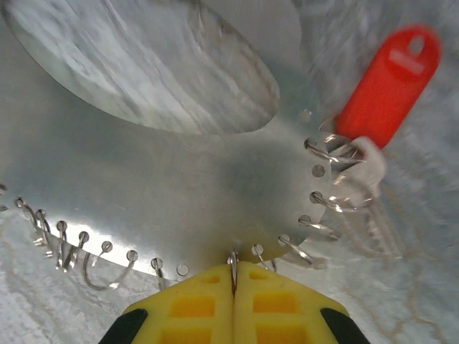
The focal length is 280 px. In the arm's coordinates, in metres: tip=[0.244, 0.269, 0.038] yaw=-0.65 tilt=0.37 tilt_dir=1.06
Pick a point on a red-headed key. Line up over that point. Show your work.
Red-headed key: at (400, 71)
Going straight down, the gripper lands at: (236, 254)
Gap right in the picture ≈ 0.061 m
Gap up in the picture ≈ 0.070 m
Picture right, in the arm's axes = (cos(yaw), sin(yaw)) = (cos(-0.65), sin(-0.65)) = (0.796, -0.605)
Picture up, in the arm's axes = (-sin(yaw), cos(yaw)) = (0.605, 0.796)
Move = gap right · picture right + gap up · picture up = 0.061 · (0.796, -0.605) + 0.070 · (0.605, 0.796) = (0.091, 0.019) m
New position = tip + move = (0.244, 0.269) + (0.091, 0.019) = (0.335, 0.288) m
Distance to move = √(0.091² + 0.019²) = 0.093 m
Lined up to begin with (within 0.02 m)? 0.093 ≥ 0.02, so no
